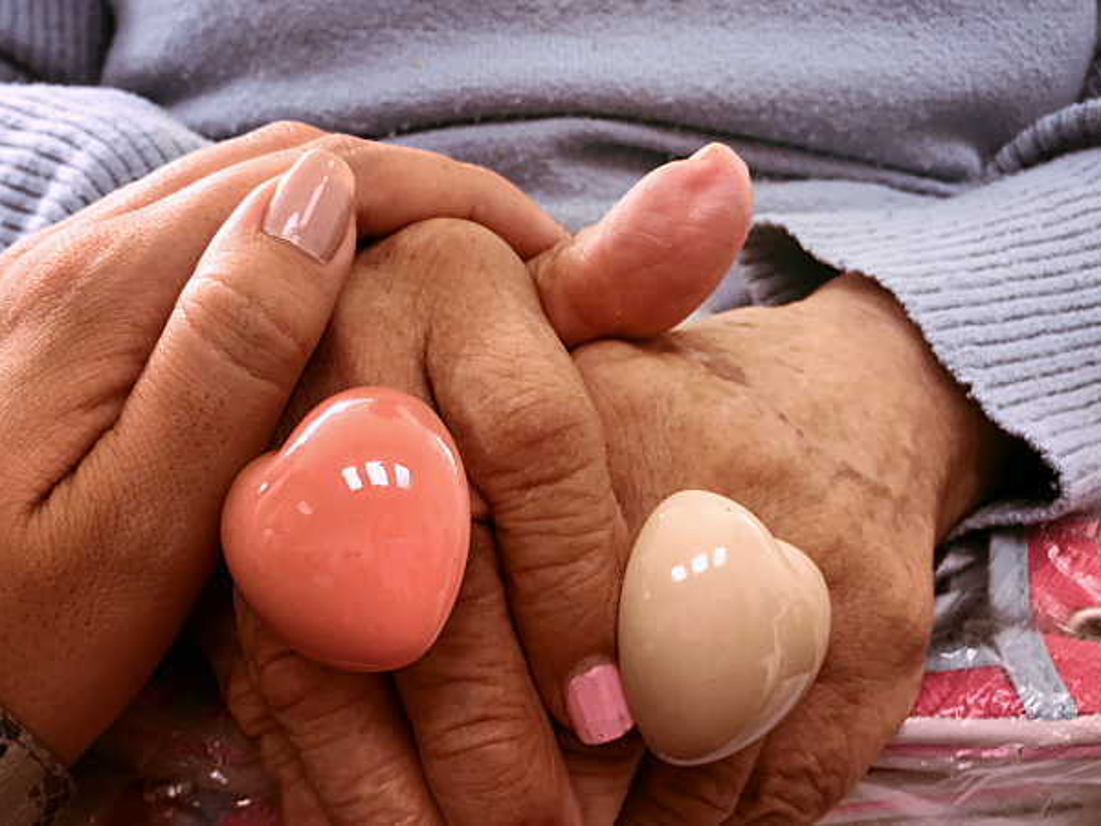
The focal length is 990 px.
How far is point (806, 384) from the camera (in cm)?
21.8
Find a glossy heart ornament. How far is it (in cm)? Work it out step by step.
Pixel: (353, 531)
Endpoints: (327, 663), (386, 391)
Span in pixels = sqrt((386 - 327)^2 + (663 - 391)^2) = 278 px
Real span ≈ 4.6 cm
Distance = focal length * real span / span in pixels = 990 * 4.6 / 278 = 16.4 cm
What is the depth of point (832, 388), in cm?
22.0
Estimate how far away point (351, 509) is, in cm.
16.1
